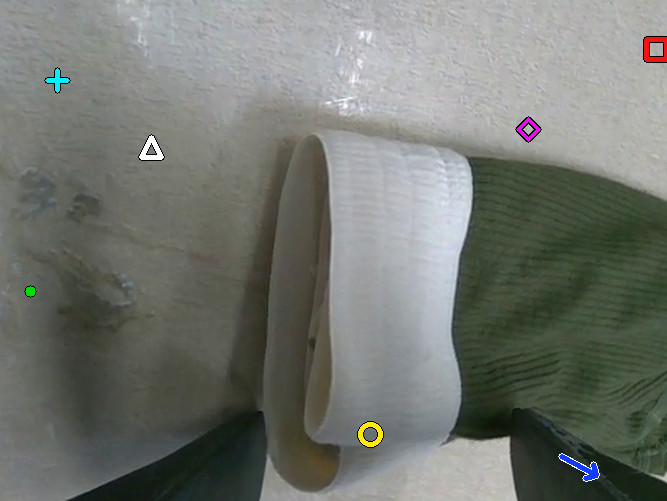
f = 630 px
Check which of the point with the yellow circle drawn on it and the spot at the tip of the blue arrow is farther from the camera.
the point with the yellow circle drawn on it

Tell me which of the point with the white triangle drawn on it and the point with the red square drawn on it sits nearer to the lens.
the point with the white triangle drawn on it

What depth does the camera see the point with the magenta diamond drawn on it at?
15.3 centimetres

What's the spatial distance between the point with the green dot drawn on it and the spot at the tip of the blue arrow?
10.4 centimetres

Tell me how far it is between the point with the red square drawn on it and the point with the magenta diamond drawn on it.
4.4 centimetres

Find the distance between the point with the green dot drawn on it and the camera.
12.2 centimetres

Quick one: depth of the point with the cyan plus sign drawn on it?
11.1 centimetres

